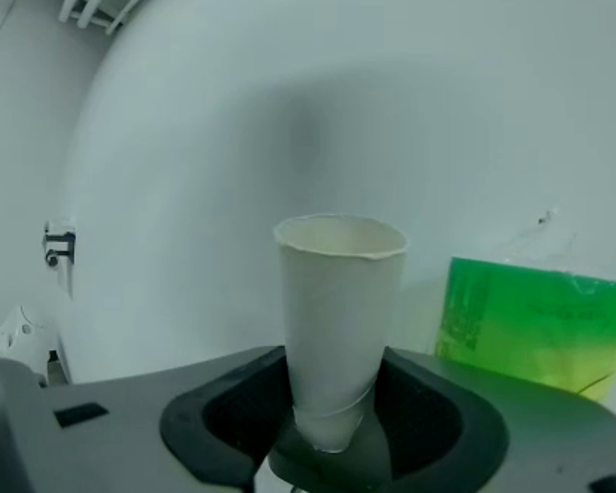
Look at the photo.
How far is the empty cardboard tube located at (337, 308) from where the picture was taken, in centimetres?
approximately 6.5 centimetres
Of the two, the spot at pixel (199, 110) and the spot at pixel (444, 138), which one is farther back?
the spot at pixel (199, 110)
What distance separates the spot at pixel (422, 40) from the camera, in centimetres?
approximately 14.0 centimetres
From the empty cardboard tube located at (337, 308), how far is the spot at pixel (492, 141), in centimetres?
approximately 16.7 centimetres
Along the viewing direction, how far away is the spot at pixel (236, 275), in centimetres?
approximately 18.5 centimetres
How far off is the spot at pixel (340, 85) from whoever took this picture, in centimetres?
approximately 15.9 centimetres
